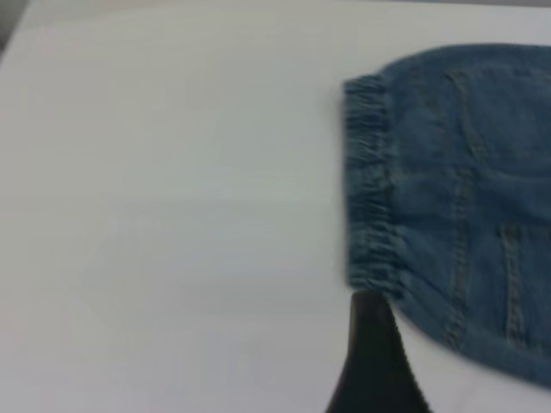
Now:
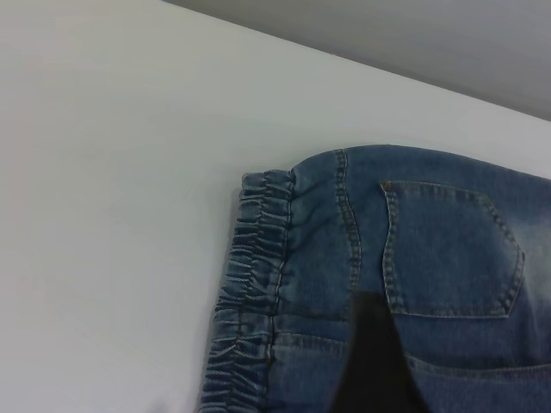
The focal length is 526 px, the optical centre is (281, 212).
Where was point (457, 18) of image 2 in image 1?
out of view
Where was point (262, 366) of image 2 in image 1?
[384, 196]
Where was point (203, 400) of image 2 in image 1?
[349, 222]
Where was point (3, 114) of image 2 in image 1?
[174, 83]
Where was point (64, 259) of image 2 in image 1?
[235, 158]
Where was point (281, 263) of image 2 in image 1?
[383, 135]
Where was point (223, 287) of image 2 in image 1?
[345, 157]
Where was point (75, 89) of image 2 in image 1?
[214, 60]
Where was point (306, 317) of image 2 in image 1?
[409, 162]
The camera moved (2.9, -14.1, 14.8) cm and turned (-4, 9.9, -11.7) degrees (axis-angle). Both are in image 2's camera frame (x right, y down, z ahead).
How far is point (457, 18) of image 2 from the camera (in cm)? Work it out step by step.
Match in image 1: out of view, so can't triangulate
Depth by eye ≈ 55.0 cm
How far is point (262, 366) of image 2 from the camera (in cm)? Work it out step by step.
Match in image 1: (384, 196)
Lens distortion: small
Corrected for the turn = (384, 196) rotated by (4, -9.9, 11.7) degrees = (297, 172)
Shift in y = 172 - 366 = -194 px
Pixels from centre = 172 - 212 = -40 px
Depth = (focal length × move down - pixels from centre × move ahead) / shift = (526 × (-14.1) - (-40) × 14.8) / (-194) = (-7416.6 - (-592)) / (-194) = -6824.6 / (-194) = 35.2 cm
